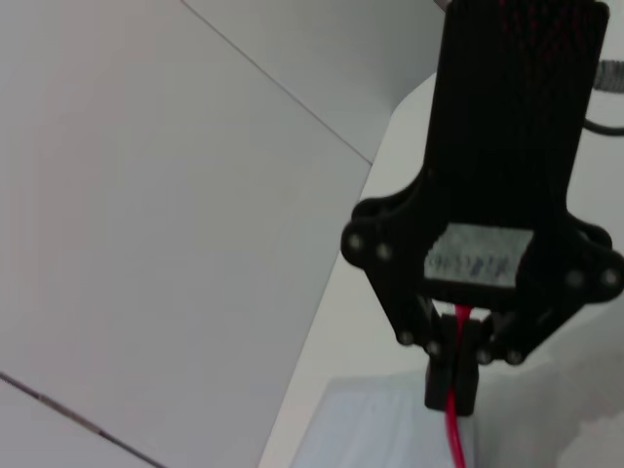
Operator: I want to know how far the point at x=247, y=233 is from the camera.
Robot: 23.0 in, roughly.
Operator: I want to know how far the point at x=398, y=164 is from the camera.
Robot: 25.6 in, roughly.
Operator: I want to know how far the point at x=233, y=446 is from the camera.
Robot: 20.4 in, roughly.
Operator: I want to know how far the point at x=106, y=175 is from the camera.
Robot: 20.4 in, roughly.
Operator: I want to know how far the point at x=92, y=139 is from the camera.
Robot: 20.5 in, roughly.
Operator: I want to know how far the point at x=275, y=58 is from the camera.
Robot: 26.4 in, roughly.
